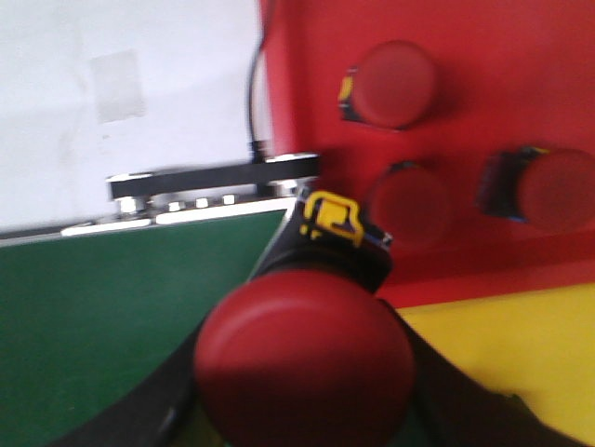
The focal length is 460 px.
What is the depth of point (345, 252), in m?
0.108
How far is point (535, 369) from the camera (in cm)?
28.8
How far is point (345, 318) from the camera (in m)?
0.073
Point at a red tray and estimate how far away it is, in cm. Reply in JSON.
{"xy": [515, 60], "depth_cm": 27.4}
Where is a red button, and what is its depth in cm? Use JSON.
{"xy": [304, 360], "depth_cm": 7.3}
